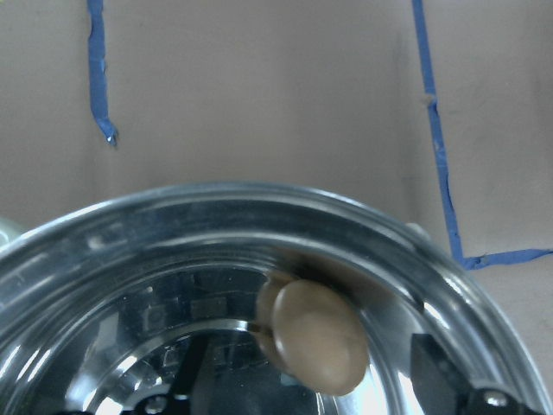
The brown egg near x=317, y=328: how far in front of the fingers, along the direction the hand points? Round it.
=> 2 cm
